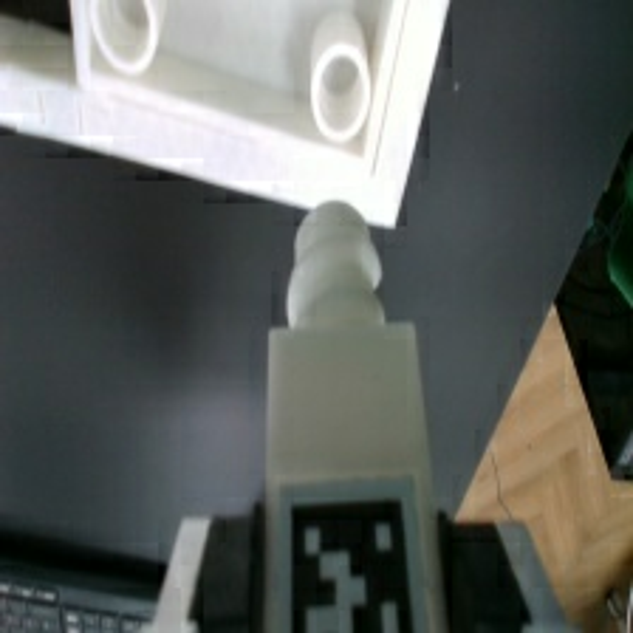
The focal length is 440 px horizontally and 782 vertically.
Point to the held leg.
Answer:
[346, 425]

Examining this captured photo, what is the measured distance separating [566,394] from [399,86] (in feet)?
4.467

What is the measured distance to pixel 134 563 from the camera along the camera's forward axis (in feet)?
1.574

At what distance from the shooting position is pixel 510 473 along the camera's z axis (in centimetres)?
152.4

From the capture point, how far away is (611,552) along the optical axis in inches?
69.64

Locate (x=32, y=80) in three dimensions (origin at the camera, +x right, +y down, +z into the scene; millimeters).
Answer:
(-153, -69, 237)

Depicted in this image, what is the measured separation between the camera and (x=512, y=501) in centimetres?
159.2

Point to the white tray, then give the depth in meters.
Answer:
[170,137], 0.251 meters

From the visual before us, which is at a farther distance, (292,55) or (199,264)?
(199,264)

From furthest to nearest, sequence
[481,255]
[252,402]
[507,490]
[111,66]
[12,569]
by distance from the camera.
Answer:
[507,490]
[12,569]
[252,402]
[481,255]
[111,66]

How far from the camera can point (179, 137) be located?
0.823 ft

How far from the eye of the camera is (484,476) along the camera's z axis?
5.009 feet

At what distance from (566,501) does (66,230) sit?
1.729 metres

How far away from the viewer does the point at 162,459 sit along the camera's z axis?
16.20 inches

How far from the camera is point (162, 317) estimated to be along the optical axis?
1.126 ft

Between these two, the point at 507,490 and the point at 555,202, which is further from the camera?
the point at 507,490

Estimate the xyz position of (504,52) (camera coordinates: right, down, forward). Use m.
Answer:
(0.110, -0.088, 0.270)

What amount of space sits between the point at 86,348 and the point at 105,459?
0.082m

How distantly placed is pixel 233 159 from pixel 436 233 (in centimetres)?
14.9
